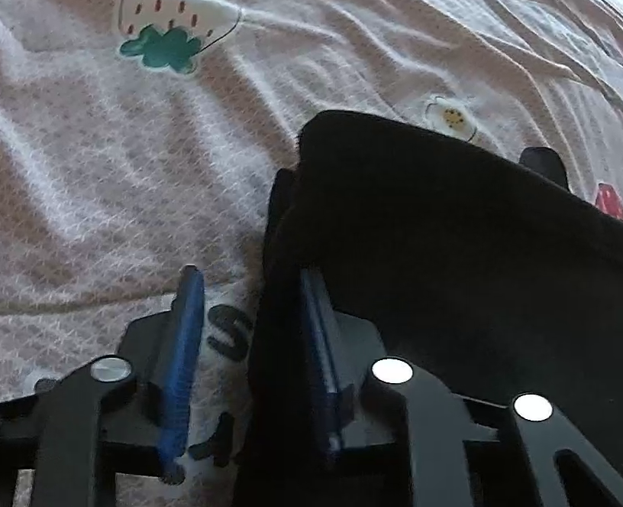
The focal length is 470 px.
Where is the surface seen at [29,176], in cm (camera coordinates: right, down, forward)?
(-9.3, -2.3, 13.5)

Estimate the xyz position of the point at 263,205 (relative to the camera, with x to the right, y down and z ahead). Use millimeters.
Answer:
(-17, -17, 163)

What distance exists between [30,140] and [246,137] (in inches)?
3.22

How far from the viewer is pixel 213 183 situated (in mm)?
160

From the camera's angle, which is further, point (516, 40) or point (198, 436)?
point (516, 40)

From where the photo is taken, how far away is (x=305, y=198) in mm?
138

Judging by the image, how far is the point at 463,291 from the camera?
0.139 m

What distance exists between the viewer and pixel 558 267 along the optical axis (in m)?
0.157

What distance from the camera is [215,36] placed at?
0.191 metres

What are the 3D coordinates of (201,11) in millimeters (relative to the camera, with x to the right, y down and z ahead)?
(-49, -112, 193)

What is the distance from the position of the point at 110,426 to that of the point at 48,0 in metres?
0.200

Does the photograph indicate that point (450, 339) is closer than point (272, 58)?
Yes

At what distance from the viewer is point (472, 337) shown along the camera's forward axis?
5.22 inches

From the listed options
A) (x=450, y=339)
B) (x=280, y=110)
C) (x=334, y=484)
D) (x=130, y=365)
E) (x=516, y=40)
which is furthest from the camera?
(x=516, y=40)

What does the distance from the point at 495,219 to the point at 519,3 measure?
0.320m

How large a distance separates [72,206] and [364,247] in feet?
0.308

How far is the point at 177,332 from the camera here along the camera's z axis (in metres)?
0.092

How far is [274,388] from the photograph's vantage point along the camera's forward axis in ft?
0.388

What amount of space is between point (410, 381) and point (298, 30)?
19.0 centimetres

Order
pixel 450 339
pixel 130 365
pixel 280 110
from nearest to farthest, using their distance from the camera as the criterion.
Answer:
pixel 130 365 < pixel 450 339 < pixel 280 110

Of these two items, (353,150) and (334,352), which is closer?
(334,352)

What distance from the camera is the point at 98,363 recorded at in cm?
7.8

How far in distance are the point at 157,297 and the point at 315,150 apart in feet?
0.220
